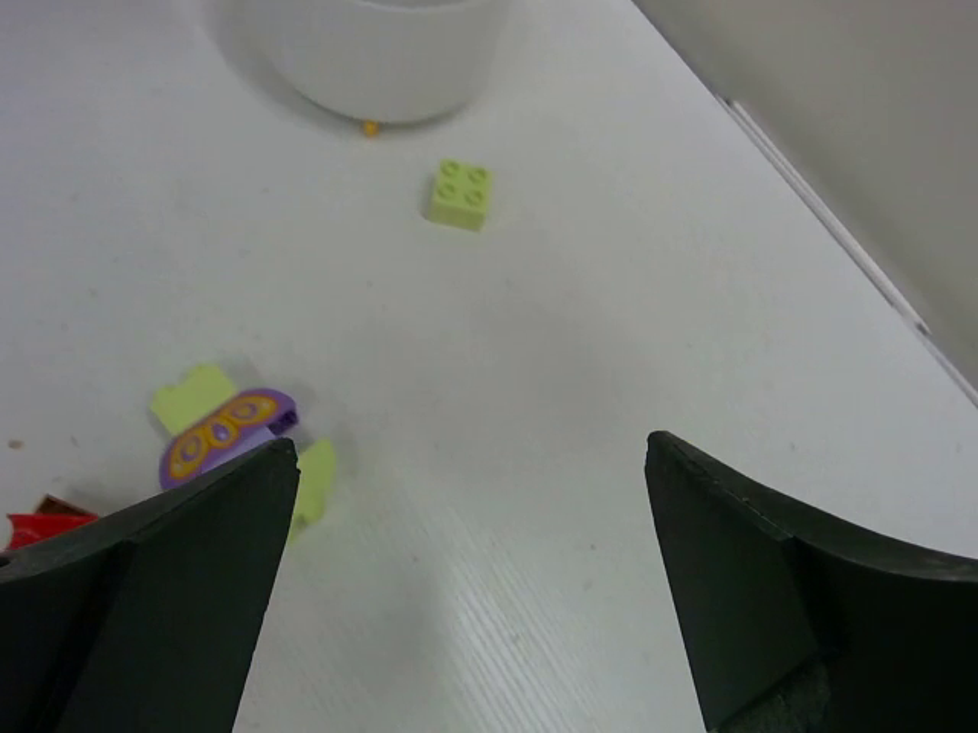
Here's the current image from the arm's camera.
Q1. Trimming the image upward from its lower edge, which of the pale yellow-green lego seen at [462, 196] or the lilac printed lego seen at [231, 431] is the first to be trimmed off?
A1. The lilac printed lego.

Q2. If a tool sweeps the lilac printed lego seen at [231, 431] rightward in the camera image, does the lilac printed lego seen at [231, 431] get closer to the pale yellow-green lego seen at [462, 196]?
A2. Yes.

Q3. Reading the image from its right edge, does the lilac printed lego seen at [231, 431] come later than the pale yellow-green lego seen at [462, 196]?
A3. Yes.

